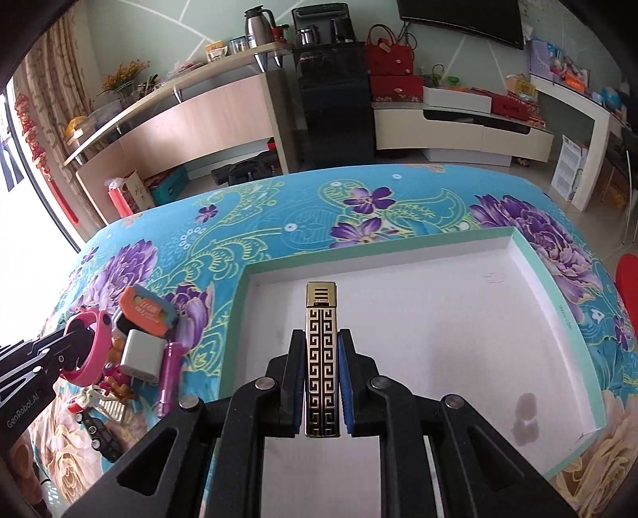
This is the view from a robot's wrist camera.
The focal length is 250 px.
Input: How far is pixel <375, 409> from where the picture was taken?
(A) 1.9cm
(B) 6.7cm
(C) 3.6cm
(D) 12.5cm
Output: B
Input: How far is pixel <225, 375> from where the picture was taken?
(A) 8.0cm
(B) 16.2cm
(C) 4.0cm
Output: B
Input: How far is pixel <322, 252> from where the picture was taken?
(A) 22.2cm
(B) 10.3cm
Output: A
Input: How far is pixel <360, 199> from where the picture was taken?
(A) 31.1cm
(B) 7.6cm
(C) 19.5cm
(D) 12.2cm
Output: A
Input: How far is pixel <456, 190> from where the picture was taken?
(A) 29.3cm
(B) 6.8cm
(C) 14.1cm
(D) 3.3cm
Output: A
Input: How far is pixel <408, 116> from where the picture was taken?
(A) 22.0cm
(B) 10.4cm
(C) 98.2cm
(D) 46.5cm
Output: C
